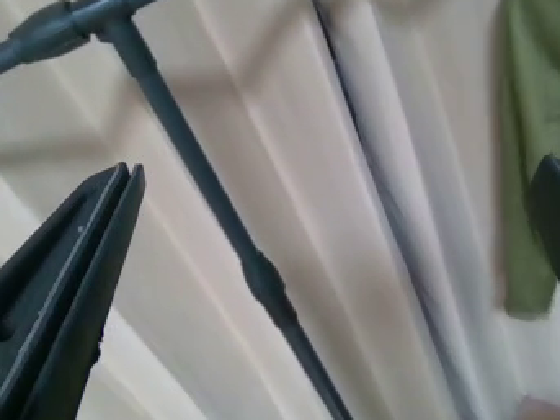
real distance the surface at 13,219 to the surface at 120,391	40.7 cm
viewer distance to the surface at 144,244	69.9 cm
the surface at 22,174 distance to camera	57.5 cm
range to the surface at 120,391	89.1 cm
camera-to-surface at 10,139 distance	55.7 cm
the surface at 324,298 or the surface at 13,219 in front	The surface at 13,219
depth to the surface at 472,67	62.7 cm
